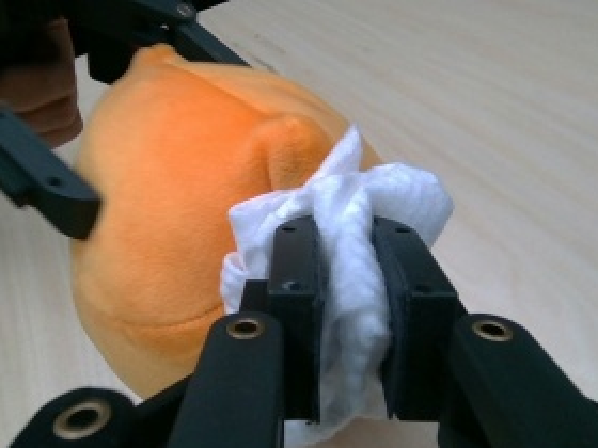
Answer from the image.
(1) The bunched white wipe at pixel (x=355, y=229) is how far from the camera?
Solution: 3.7 inches
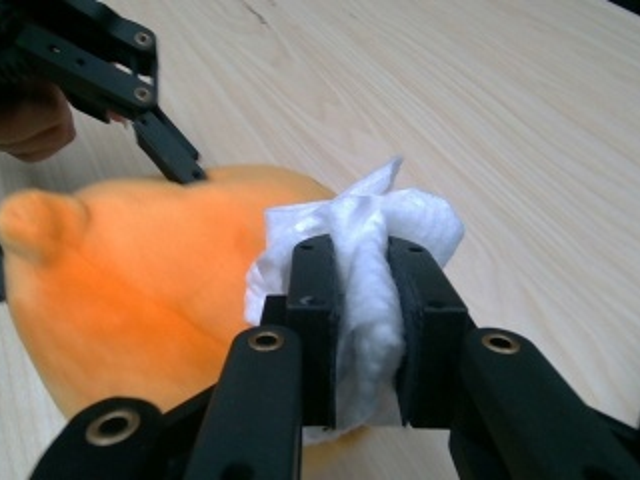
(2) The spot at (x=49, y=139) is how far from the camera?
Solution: 7.8 inches
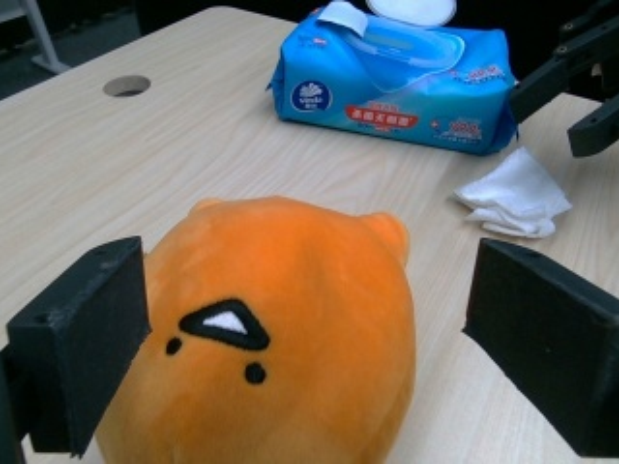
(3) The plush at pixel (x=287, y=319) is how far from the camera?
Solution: 5.1 inches
